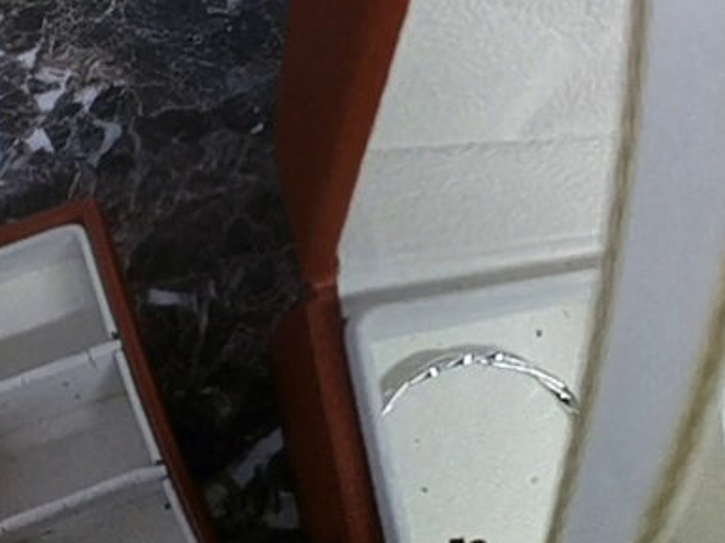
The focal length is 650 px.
Question: Judging by depth only, is the surface at [63, 506] nearer to the viewer than the surface at [529, 468]?
Answer: yep

Question: If I drew a straight line from the surface at [131, 526] to the surface at [529, 468], how long would it be (cm)? Just the number.
Answer: 9.2

Question: Please identify which of the surface at [74, 383] and the surface at [25, 42] is nearest the camera.
Answer: surface at [74, 383]

